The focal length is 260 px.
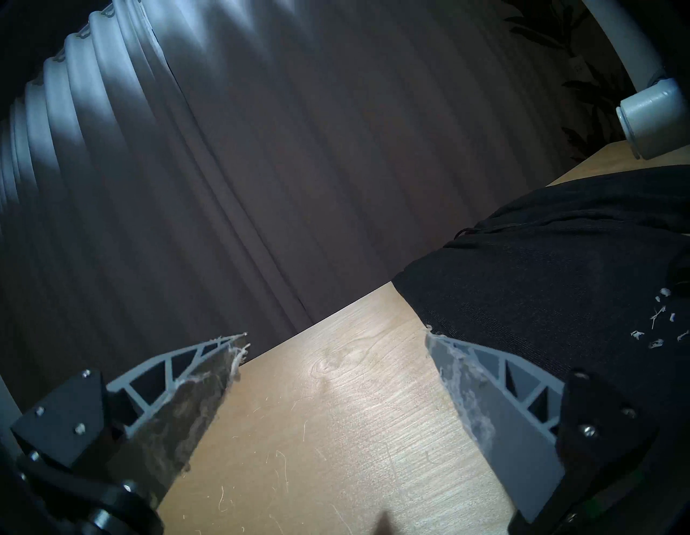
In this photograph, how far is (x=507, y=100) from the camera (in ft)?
3.571

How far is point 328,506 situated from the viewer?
0.161m

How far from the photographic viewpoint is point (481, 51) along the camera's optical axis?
104.7cm

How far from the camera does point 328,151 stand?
1.132 metres

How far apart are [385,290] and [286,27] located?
131.9cm

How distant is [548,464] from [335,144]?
123.2 cm

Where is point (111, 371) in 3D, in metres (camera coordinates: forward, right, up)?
(1.143, -1.187, -0.544)

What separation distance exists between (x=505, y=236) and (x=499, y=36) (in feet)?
4.478

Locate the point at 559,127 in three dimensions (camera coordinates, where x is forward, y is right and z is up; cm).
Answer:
(111.1, 110.5, 70.2)

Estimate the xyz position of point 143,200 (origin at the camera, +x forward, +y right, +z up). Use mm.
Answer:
(1052, -871, 291)

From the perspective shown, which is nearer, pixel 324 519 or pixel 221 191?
pixel 324 519

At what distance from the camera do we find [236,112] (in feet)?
3.505

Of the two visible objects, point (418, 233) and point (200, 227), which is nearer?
point (200, 227)

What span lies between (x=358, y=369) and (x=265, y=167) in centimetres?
103.0

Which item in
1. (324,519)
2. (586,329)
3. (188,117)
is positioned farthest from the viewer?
(188,117)

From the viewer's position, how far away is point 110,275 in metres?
1.079

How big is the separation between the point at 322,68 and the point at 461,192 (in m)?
0.840

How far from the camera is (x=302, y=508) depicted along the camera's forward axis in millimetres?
167

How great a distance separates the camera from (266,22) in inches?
40.78

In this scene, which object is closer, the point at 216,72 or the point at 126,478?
the point at 126,478

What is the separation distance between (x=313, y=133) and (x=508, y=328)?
3.705 feet

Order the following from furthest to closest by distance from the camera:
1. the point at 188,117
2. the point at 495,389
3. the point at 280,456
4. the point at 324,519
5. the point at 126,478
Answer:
the point at 188,117 → the point at 280,456 → the point at 324,519 → the point at 495,389 → the point at 126,478

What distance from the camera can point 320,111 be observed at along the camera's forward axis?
3.624 ft
